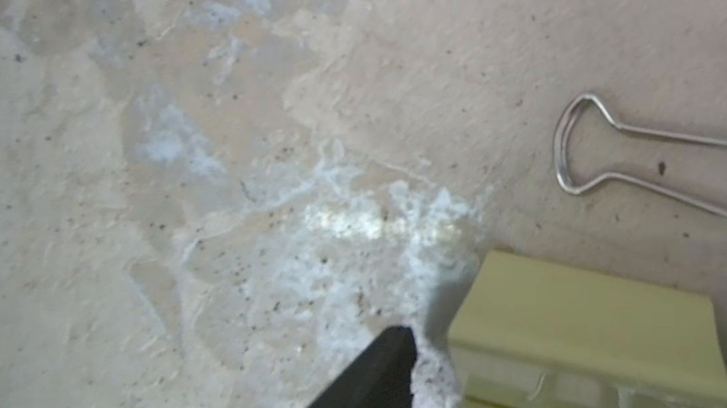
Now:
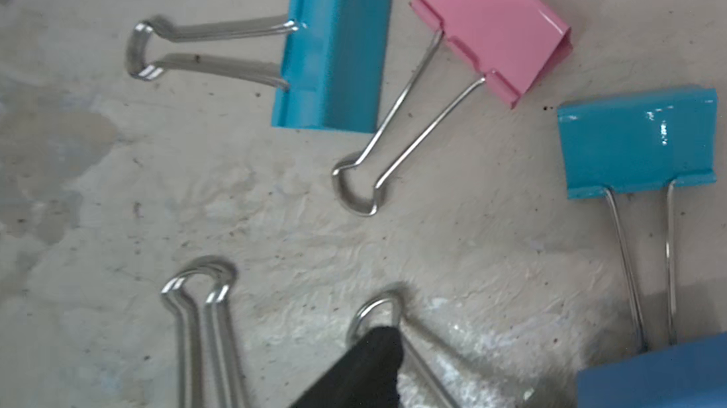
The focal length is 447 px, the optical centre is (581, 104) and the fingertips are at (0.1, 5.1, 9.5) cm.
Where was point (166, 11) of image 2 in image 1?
[610, 78]
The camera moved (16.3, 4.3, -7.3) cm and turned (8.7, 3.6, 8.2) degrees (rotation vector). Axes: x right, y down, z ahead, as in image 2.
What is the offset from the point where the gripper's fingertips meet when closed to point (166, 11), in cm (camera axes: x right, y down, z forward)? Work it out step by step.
Same point in image 1: (610, 78)
Lens distortion: small
With the camera's turn undone = (610, 78) rotated by (-8.7, -3.6, -8.2) degrees = (583, 144)
Shift in x = 583 − 166 = 417 px
Pixels from centre = 583 − 581 = 2 px
Depth = (focal length × move right − pixels from centre × move ahead) / shift = (447 × 16.3 − 2 × (-7.3)) / 417 = (7286.1 − (-14.6)) / 417 = 7300.7 / 417 = 17.5 cm
Right of the camera ≈ -16.3 cm
Down from the camera ≈ -3.4 cm
Offset = (right, down, depth) − fingertips = (-16.3, -3.4, 17.5) − (0.1, 5.1, 9.5) = (-16.4, -8.5, 8.0) cm
Between the fingers? no
